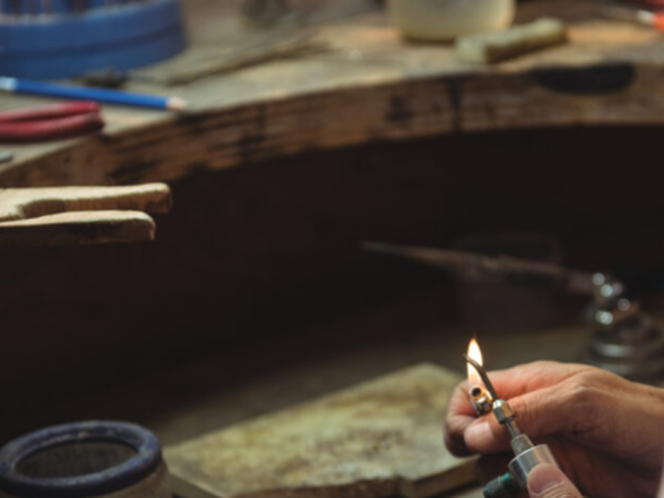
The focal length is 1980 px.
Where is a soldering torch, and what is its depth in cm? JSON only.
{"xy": [516, 442], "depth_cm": 110.9}
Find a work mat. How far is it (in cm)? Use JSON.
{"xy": [327, 449], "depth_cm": 131.8}
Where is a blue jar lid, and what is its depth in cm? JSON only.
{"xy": [76, 460], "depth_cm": 122.2}
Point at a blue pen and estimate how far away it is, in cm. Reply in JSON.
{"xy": [89, 93], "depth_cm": 141.1}
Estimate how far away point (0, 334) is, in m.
1.517
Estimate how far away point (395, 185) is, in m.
1.762
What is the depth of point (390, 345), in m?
1.623
